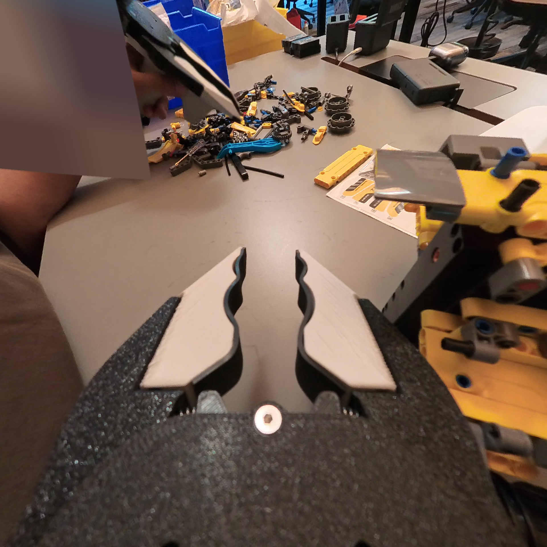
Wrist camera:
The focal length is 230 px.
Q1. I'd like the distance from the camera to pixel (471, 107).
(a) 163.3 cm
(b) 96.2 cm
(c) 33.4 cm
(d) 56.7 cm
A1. c

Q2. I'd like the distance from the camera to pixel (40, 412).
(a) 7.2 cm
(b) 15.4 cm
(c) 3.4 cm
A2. b

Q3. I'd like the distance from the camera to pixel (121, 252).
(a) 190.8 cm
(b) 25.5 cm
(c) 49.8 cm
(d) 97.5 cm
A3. b

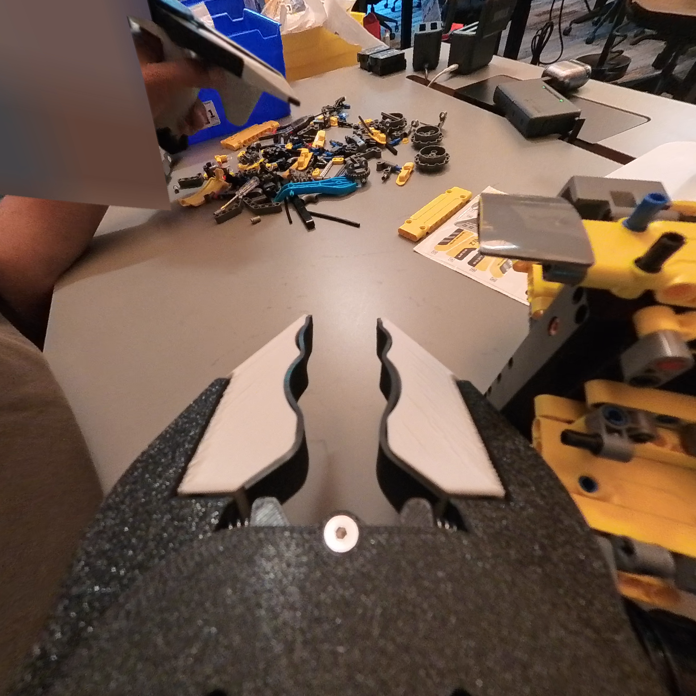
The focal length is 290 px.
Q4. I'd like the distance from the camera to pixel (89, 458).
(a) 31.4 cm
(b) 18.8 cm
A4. b

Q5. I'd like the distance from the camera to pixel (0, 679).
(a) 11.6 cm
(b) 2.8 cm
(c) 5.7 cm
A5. a

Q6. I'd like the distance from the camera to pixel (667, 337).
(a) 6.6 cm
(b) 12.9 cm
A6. a

